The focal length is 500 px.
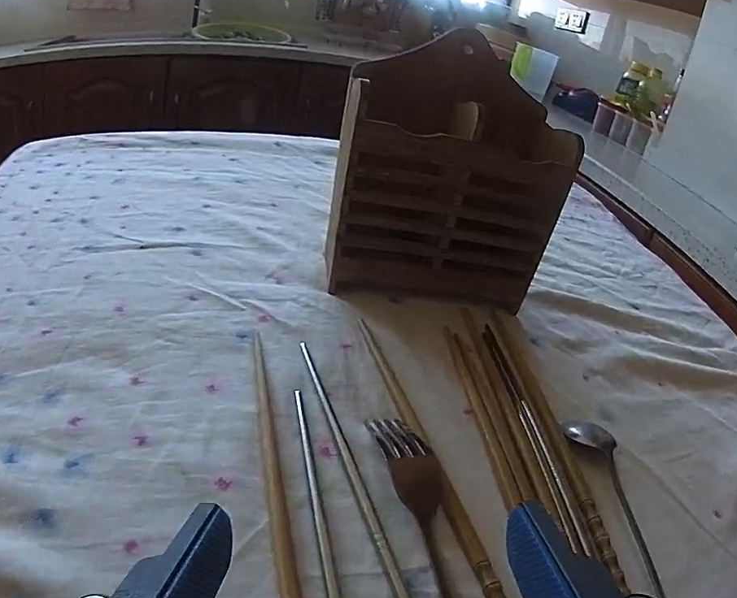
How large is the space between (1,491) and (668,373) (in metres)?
0.43

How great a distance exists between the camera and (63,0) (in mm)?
1328

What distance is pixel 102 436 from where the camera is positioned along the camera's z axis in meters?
0.19

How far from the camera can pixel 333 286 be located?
33.0 centimetres

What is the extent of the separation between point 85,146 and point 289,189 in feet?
0.87

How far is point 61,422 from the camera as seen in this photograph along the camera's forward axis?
19.5 cm

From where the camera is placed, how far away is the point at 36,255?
30.4 centimetres

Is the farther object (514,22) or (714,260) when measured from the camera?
(514,22)

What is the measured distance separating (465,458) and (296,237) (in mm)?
226

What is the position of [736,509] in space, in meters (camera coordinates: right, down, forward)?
(0.232, 0.119, 0.230)

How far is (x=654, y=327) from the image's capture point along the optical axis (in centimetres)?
39.3

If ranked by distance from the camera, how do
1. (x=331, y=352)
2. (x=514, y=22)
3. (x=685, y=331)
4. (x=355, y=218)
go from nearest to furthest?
(x=331, y=352)
(x=355, y=218)
(x=685, y=331)
(x=514, y=22)

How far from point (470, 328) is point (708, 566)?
211 millimetres

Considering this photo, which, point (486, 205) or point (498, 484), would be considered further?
point (486, 205)

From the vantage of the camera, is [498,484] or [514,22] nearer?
[498,484]

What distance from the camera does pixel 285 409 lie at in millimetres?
234

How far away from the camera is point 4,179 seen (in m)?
0.41

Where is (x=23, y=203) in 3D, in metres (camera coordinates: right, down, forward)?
(-0.305, -0.099, 0.369)

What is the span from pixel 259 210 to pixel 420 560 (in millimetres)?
322

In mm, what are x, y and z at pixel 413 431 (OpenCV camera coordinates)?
(22, 64, 237)

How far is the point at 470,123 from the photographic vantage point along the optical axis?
28.9 cm

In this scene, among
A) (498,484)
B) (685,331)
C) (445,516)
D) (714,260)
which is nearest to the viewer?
(445,516)

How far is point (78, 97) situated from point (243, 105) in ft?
1.51
